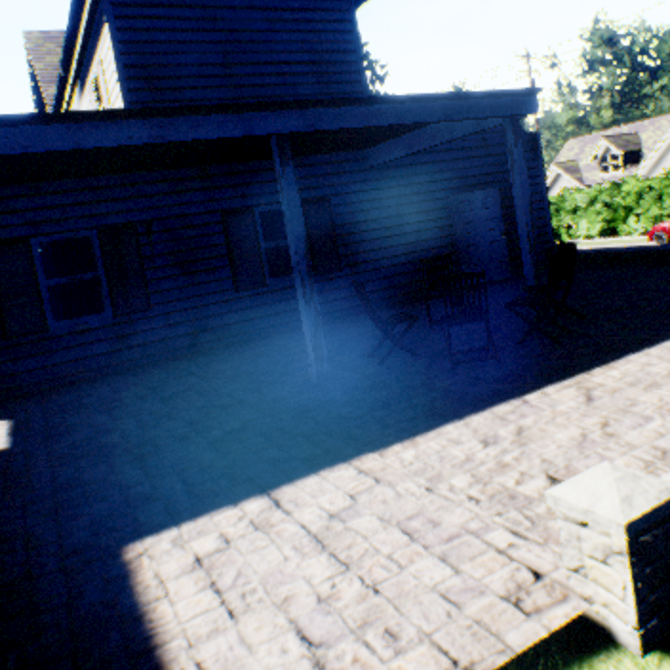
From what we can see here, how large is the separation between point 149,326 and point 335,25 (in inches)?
294

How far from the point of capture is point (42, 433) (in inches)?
310

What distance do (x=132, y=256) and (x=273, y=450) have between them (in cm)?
686

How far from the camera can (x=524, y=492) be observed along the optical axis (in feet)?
13.3

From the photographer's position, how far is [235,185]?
39.4 ft

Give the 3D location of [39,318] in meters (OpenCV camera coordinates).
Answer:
(-5.03, -0.34, 10.73)

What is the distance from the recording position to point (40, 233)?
10.6 metres

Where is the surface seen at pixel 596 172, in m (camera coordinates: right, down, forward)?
(21.41, -13.36, 47.43)

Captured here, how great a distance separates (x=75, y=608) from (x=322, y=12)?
482 inches

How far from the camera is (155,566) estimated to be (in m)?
4.05

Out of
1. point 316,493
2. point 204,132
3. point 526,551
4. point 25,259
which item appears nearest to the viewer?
point 526,551

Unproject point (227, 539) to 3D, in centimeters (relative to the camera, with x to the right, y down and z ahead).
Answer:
(-69, 131, 420)

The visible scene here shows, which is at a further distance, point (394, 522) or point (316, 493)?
point (316, 493)

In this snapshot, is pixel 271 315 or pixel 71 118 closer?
pixel 71 118

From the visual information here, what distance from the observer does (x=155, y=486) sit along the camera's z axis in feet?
17.7

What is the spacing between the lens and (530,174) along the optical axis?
15.4 metres

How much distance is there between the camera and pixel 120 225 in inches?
439

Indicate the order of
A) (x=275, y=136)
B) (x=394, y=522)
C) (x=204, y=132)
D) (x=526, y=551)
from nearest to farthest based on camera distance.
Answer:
1. (x=526, y=551)
2. (x=394, y=522)
3. (x=204, y=132)
4. (x=275, y=136)

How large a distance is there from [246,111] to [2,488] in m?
4.56

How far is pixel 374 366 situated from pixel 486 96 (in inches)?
164

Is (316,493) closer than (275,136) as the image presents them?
Yes

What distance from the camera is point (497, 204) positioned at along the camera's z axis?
14.2 meters

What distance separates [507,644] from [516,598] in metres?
0.31
